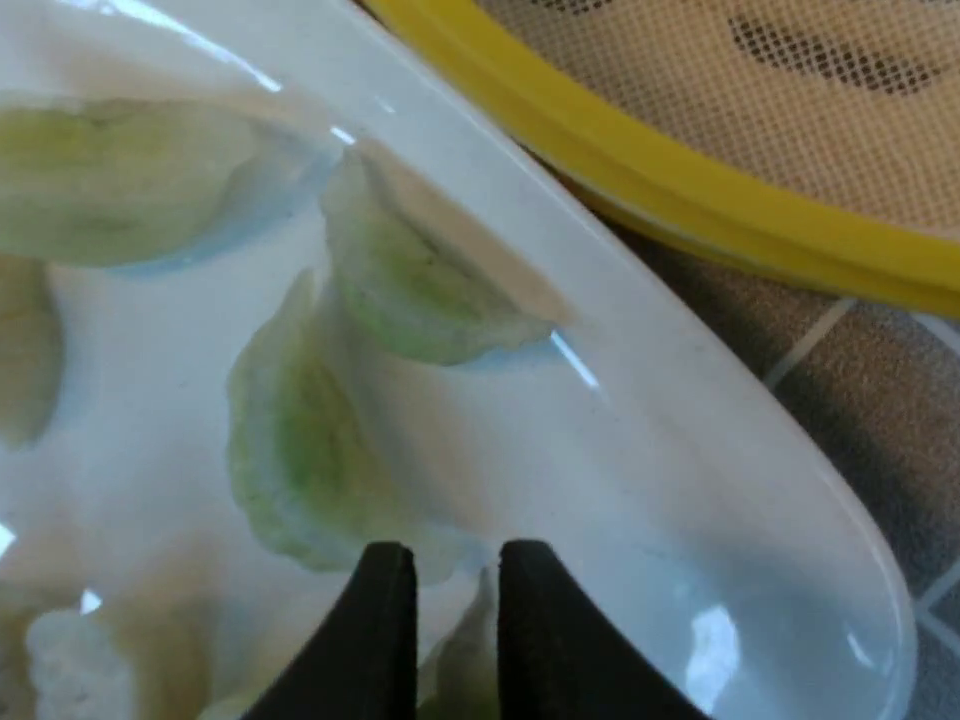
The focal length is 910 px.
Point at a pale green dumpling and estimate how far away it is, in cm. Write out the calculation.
Position in the image: (75, 181)
Endpoints: (56, 261), (64, 98)
Size in the image = √((64 - 56)² + (261 - 98)²) = 163 px
True size ≈ 3.2 cm
Depth = focal length · true size / size in the image = 910 · 3.2 / 163 = 17.9 cm
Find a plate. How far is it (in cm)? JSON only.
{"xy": [604, 443], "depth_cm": 16.9}
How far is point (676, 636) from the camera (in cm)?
17.0
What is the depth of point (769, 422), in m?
0.15
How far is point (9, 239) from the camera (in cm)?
17.7
